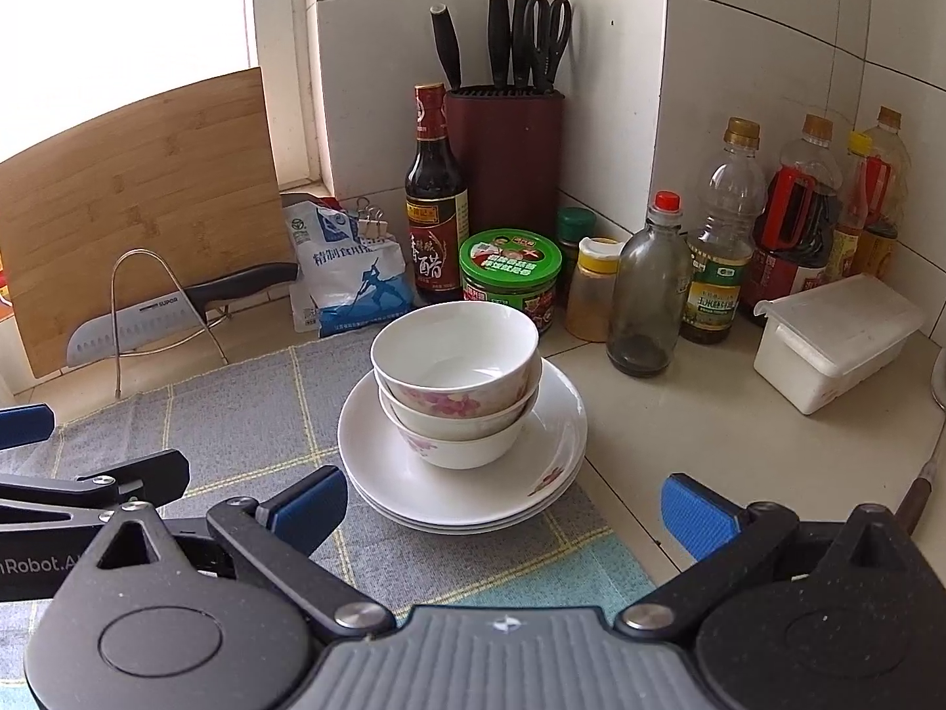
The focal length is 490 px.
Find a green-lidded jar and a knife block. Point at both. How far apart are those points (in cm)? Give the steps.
Green-lidded jar: pixel (510, 278), depth: about 45.3 cm
Knife block: pixel (507, 160), depth: about 49.6 cm
Gap across the image: about 13.9 cm
Depth gap = 49.6 - 45.3 = 4.3 cm
Straight-line distance = sqrt(gap across the image^2 + depth gap^2) = sqrt(13.9^2 + 4.3^2) = 14.5 cm
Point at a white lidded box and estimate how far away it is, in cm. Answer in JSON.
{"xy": [832, 337], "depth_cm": 38.6}
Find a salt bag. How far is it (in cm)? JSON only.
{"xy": [352, 265], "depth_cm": 50.2}
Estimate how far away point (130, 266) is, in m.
0.40
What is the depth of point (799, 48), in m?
0.40
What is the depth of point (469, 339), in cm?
35.4
